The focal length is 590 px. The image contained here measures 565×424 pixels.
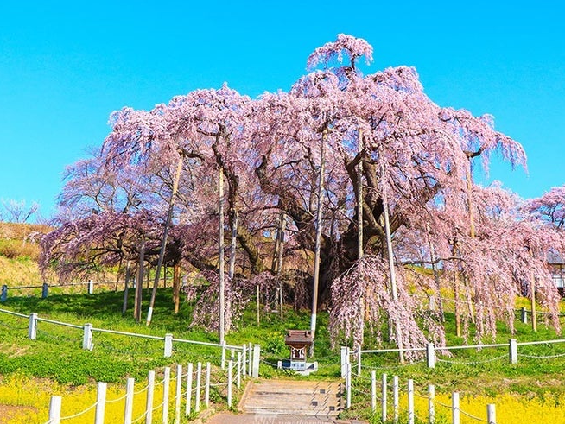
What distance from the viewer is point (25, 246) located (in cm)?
5238

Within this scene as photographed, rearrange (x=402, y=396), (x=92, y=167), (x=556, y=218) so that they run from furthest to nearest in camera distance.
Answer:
1. (x=556, y=218)
2. (x=92, y=167)
3. (x=402, y=396)

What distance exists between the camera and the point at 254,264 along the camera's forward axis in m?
29.4

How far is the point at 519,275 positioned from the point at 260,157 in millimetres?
12154

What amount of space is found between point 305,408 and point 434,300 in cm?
1138

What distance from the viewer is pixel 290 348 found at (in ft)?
69.4

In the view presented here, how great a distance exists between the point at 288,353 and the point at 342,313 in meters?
3.06

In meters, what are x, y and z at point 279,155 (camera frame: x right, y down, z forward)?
(-0.14, -2.60, 26.86)

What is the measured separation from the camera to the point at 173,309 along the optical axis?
31.4 meters

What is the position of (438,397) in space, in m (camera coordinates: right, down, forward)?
(4.12, 4.90, 15.41)

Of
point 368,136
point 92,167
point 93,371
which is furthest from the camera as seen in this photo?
point 92,167

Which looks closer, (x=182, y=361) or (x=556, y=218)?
(x=182, y=361)

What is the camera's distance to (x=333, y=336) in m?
21.6

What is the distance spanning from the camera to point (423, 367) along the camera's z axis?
19.8m

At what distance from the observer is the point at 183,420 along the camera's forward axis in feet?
39.2

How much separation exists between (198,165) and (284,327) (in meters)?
11.7

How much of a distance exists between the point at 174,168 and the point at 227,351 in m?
13.1

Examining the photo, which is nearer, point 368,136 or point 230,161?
point 368,136

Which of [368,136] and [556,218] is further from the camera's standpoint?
[556,218]

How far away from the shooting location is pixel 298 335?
20.0 meters

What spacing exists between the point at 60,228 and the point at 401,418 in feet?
80.6

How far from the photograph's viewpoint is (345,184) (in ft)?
91.0

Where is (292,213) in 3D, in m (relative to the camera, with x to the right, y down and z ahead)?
(0.48, 0.08, 28.29)
